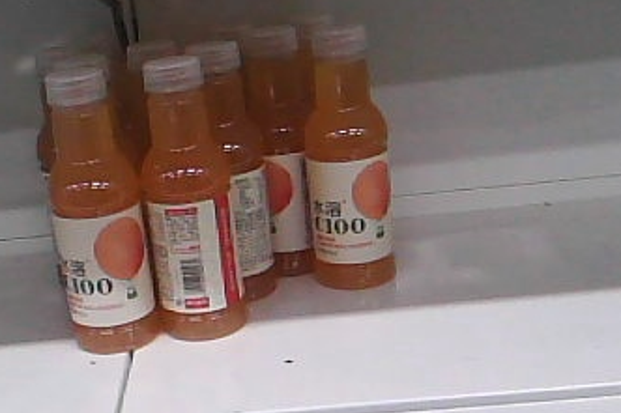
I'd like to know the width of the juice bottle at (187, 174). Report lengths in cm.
5.7 centimetres
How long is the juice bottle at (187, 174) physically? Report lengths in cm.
19.8 centimetres
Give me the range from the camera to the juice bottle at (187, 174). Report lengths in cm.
62.9 centimetres
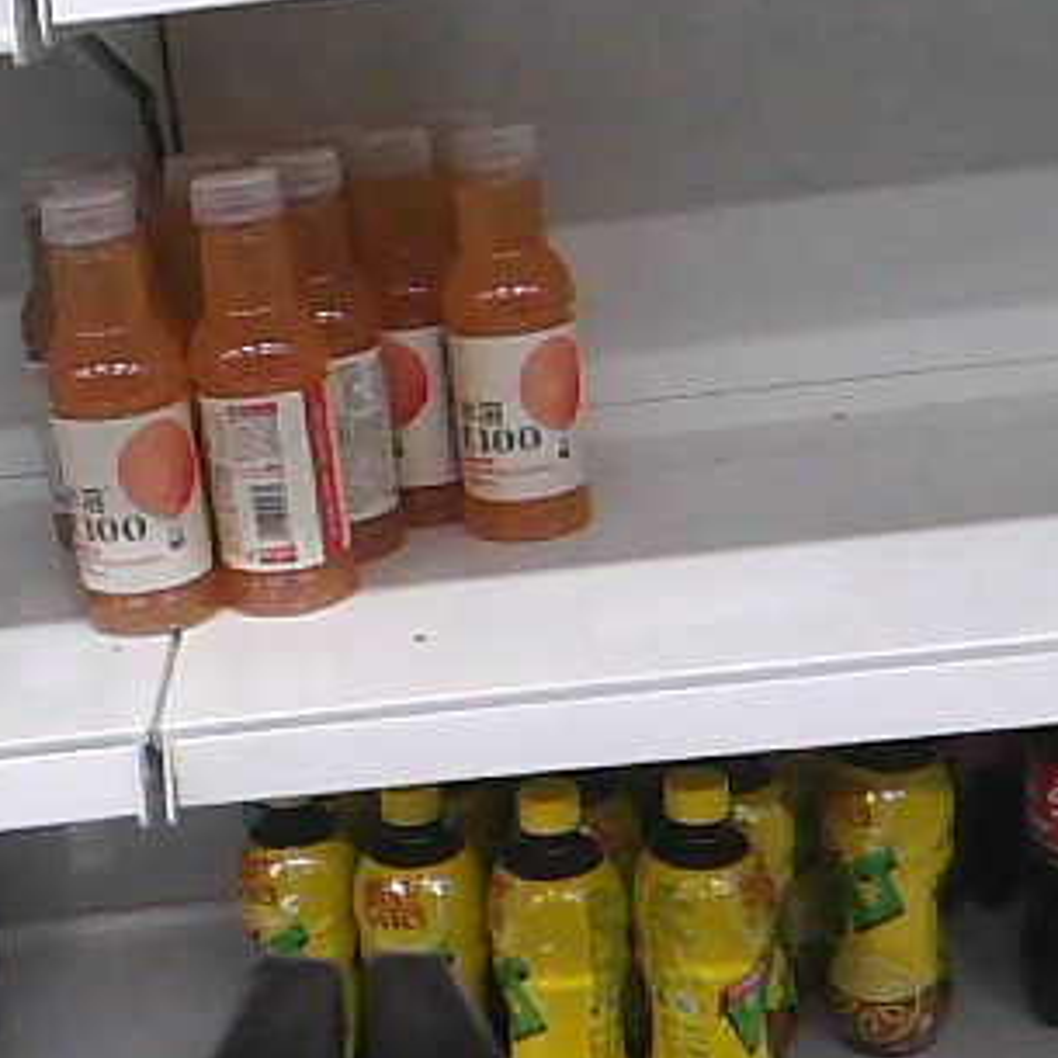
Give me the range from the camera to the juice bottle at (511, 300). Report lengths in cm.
81.4 centimetres
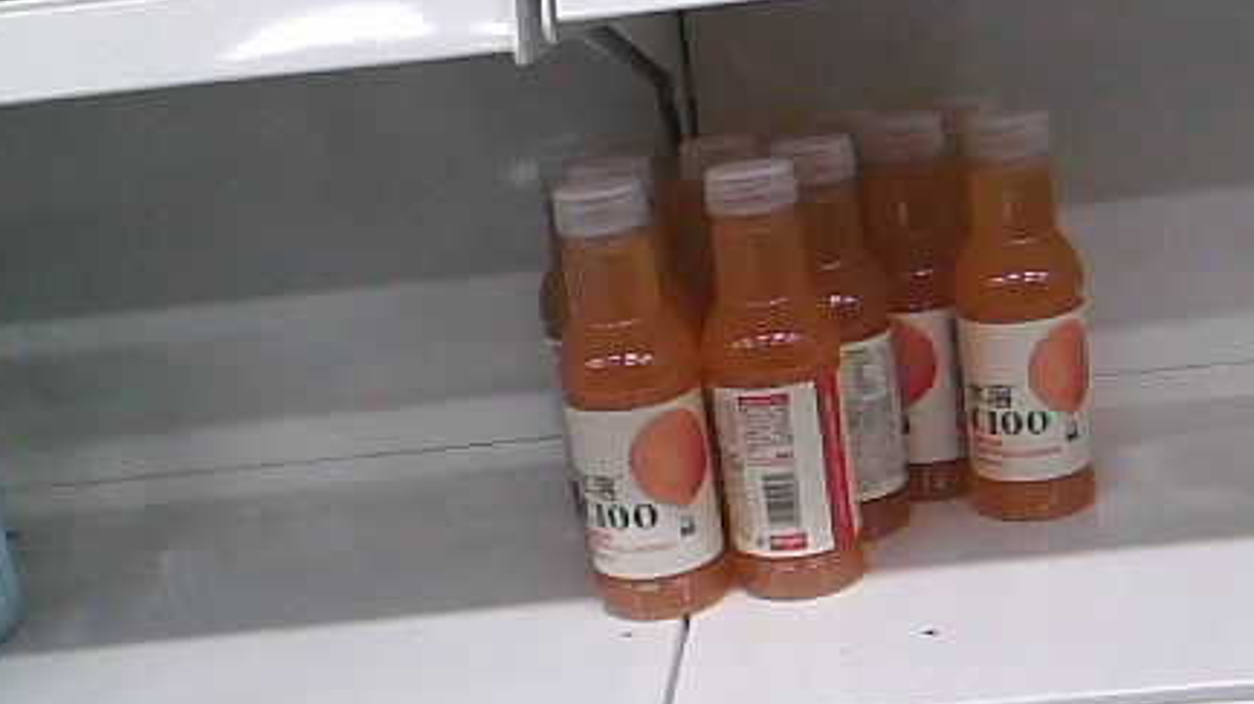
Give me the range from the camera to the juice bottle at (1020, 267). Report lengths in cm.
68.4 centimetres
